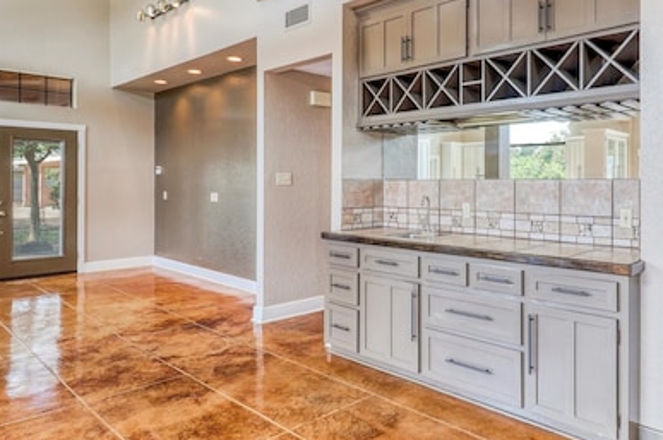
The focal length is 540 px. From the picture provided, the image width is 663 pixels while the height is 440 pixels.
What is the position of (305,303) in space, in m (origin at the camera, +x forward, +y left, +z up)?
(5.47, 0.22, -0.82)

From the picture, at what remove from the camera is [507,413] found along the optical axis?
2.94 m

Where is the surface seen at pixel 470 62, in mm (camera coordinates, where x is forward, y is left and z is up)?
(3402, -925, 1051)

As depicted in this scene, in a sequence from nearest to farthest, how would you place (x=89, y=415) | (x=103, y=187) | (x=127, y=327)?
(x=89, y=415)
(x=127, y=327)
(x=103, y=187)

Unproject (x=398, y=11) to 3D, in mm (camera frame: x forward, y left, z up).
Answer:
(3868, -503, 1563)

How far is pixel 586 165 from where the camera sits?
320 centimetres

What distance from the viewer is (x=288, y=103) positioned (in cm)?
520

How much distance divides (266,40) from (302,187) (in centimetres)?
143

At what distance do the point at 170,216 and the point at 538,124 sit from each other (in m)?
6.07

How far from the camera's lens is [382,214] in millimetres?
4493

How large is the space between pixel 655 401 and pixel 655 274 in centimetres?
60

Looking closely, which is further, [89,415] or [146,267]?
[146,267]

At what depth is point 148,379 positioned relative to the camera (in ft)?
12.7

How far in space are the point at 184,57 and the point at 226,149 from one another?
121 centimetres

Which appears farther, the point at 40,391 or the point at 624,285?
the point at 40,391

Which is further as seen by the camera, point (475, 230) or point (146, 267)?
point (146, 267)

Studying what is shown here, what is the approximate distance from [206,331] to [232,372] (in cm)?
115

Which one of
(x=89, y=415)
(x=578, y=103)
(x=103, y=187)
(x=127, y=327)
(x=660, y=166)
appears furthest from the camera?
(x=103, y=187)

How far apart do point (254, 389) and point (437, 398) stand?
1.16m

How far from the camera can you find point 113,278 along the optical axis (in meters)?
7.75

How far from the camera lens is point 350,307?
3.92 metres

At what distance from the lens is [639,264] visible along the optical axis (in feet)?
7.77

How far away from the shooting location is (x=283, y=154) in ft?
17.1
